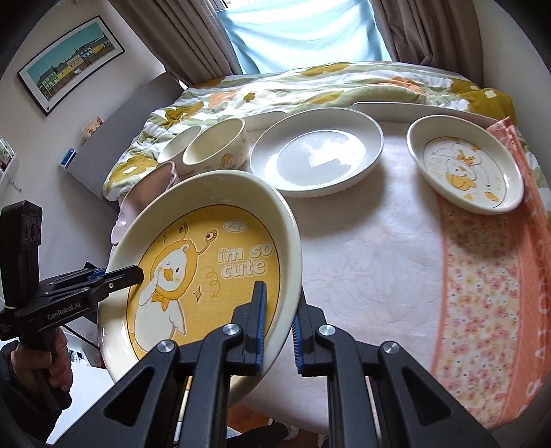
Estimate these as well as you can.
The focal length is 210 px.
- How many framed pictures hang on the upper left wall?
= There is one framed picture on the upper left wall.
- How much further away from here is the point at (214, 169) than the point at (438, 309)? Answer in metres. Just the number.
= 0.15
- What's the distance to the plain white plate near (317, 159) from the camera position? Answer in metres. Just the number.
= 0.26
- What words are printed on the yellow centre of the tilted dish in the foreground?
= It has the words "im so cute" printed on it.
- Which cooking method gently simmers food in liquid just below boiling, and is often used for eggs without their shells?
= Poaching
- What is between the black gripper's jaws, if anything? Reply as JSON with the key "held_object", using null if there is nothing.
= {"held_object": "plate"}
